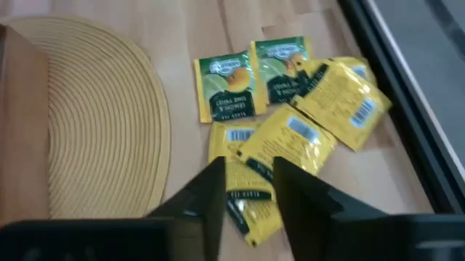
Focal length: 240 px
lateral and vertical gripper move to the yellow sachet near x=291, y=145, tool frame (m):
right by 0.04; down by 0.03
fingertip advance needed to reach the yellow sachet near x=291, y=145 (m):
0.10
